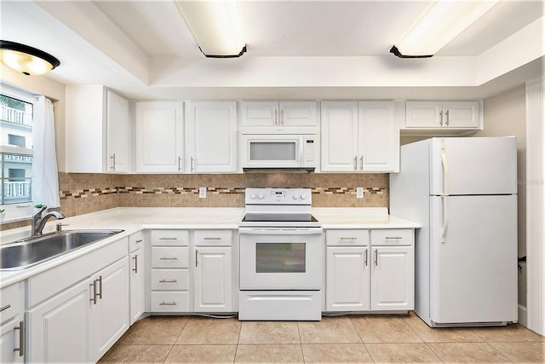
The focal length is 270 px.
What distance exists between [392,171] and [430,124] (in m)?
0.60

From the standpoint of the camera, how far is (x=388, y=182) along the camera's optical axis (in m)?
3.09

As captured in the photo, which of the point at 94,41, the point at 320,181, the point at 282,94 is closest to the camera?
the point at 94,41

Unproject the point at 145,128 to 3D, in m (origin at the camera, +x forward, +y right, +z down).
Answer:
(2.76, -1.31, -0.55)

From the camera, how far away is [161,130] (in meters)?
2.76

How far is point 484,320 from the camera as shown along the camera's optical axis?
227 centimetres

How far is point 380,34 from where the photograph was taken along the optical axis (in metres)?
1.99

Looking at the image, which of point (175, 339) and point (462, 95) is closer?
point (175, 339)

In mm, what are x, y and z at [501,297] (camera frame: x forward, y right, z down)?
(2258, 1928, 973)

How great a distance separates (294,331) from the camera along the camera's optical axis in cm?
227

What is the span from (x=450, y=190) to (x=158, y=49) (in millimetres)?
2682

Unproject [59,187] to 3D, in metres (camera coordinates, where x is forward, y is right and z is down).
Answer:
(2.30, -1.82, 0.04)

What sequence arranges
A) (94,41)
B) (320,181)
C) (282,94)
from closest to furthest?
(94,41) < (282,94) < (320,181)

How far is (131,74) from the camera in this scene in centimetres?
211

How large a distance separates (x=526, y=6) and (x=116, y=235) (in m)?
3.17

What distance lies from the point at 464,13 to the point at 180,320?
3.14 m

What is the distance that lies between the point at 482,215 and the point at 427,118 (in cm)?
107

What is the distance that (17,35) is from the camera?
5.07 ft

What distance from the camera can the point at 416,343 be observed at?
6.95 feet

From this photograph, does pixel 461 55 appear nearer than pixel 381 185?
Yes

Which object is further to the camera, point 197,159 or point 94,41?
point 197,159

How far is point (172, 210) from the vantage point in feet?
9.98

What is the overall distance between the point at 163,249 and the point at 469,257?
266 cm
